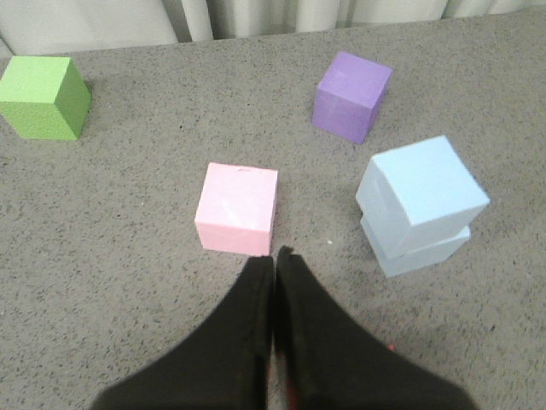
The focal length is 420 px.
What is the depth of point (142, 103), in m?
0.477
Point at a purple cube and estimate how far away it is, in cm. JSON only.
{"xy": [350, 96], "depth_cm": 40.9}
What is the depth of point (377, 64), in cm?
43.1
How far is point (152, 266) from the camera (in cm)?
37.9
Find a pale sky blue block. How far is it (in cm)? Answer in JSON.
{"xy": [422, 190], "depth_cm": 28.2}
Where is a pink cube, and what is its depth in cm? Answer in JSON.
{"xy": [237, 208], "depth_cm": 34.3}
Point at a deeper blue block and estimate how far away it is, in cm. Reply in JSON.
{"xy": [426, 252], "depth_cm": 34.3}
